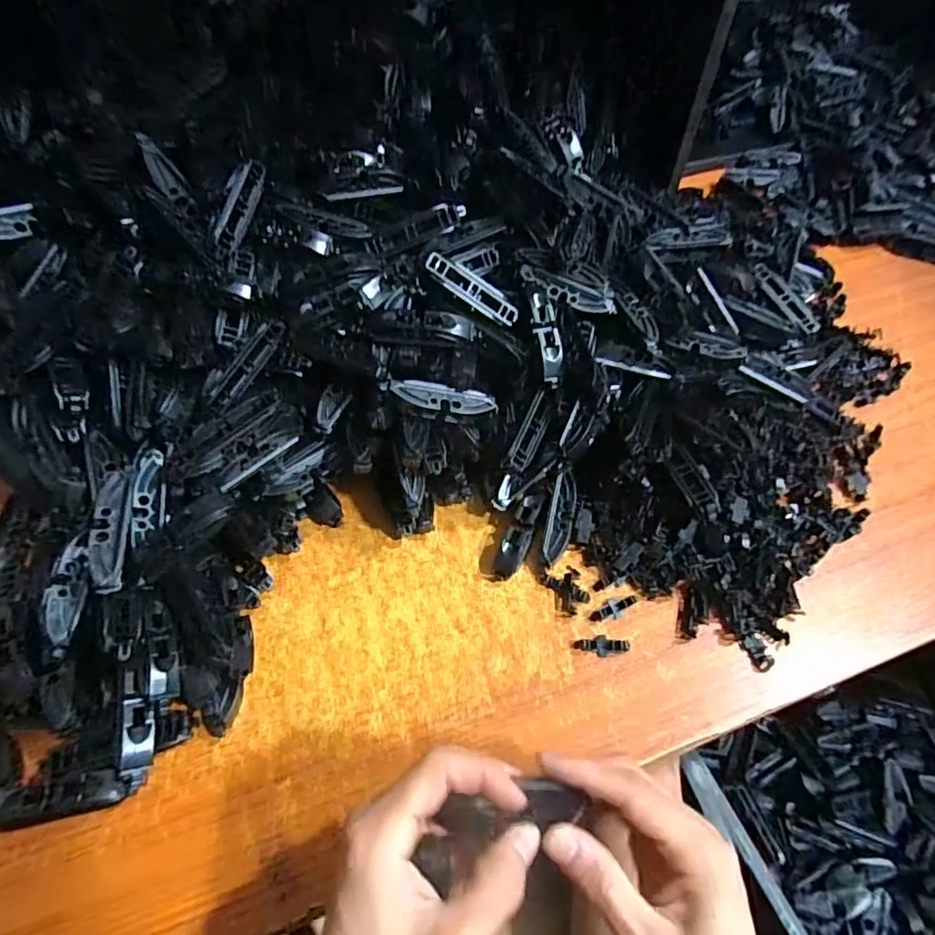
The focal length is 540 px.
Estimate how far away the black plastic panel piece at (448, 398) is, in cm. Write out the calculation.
Opposite edges: (386, 388), (497, 409)
Physical span ~ 7.7 cm
Span in the image = sqrt((497 - 386)**2 + (409 - 388)**2) = 113 px
Depth = focal length * physical span / span in the image = 540 * 7.7 / 113 = 36.8 cm
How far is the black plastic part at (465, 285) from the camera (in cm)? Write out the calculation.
Opposite edges: (427, 258), (516, 321)
Physical span ~ 7.9 cm
Span in the image = sqrt((516 - 427)**2 + (321 - 258)**2) = 109 px
Depth = focal length * physical span / span in the image = 540 * 7.9 / 109 = 39.1 cm
